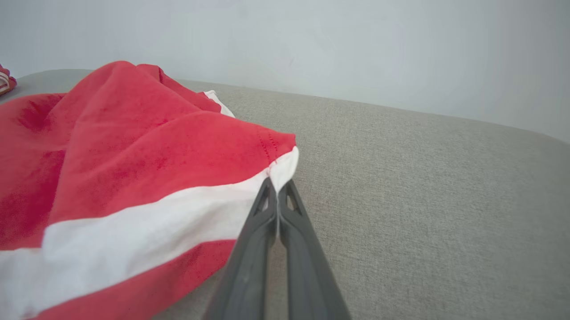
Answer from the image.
The estimated depth of the garment near <134, 178> from the camera is 14.2 centimetres.
Relative to the camera, pixel <68, 99> sits at a depth of 18.7 centimetres.
The distance between the lens and pixel <220, 87> is 36.6 centimetres.
